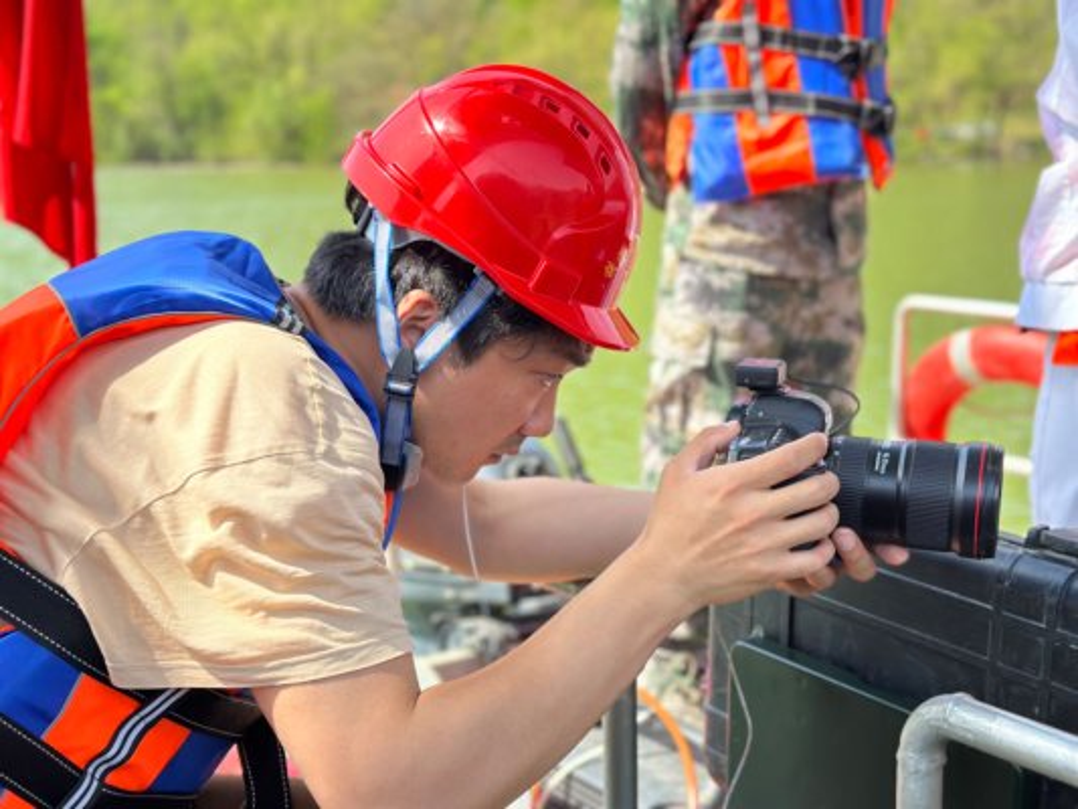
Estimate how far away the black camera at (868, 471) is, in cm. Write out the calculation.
Edge pixels: (727, 415), (999, 521)
True span ≈ 30.6 cm
Apparent span = √((999 − 727)² + (521 − 415)²) = 292 px
Focal length ≈ 1350 px
Depth = focal length × true span ÷ apparent span = 1350 × 30.6 ÷ 292 = 141.5 cm
